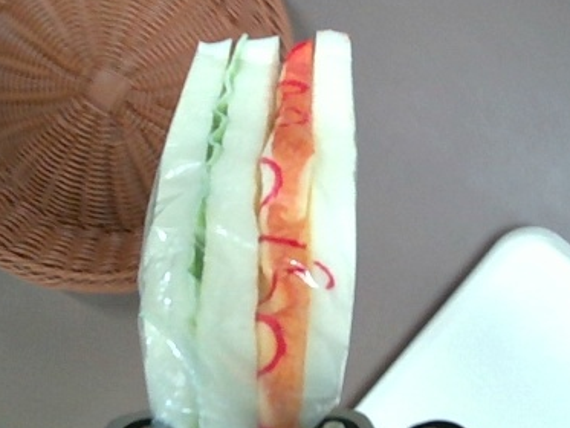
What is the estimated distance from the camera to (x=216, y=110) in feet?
0.473

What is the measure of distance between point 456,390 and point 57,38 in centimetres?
41.1

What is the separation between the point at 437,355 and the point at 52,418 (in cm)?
32.1

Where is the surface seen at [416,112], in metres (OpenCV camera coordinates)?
(0.100, -0.078, 0.444)

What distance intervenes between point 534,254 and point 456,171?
86 mm

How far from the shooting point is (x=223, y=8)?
440 mm

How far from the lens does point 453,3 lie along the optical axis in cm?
43.1

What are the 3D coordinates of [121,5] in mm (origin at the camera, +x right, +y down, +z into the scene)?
(-124, -159, 449)

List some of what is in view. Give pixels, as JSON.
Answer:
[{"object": "clear-wrapped sandwich", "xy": [257, 269]}]

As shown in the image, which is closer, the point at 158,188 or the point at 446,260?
the point at 158,188

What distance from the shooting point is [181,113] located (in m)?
0.147

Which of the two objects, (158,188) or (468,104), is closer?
(158,188)

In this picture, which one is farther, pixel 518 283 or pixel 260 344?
pixel 518 283

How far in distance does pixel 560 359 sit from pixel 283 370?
15.72 inches

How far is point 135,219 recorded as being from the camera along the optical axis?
46.2cm

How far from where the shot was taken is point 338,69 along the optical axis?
14.5 cm

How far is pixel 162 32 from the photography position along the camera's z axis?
447 millimetres

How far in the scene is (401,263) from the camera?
1.505ft
